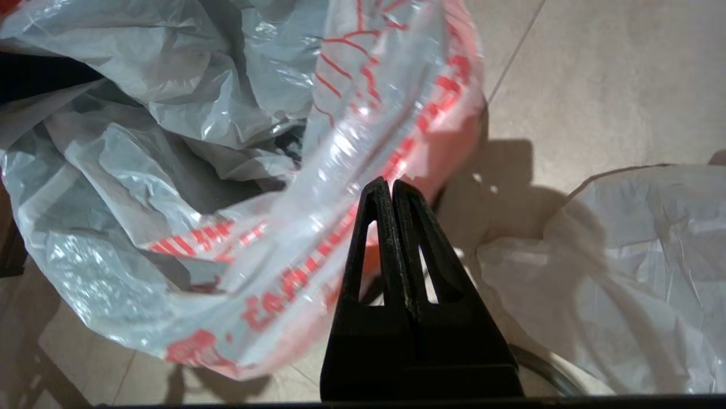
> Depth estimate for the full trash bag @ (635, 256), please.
28.3 centimetres
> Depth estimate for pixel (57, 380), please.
63.1 centimetres
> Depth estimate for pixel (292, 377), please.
49.6 centimetres
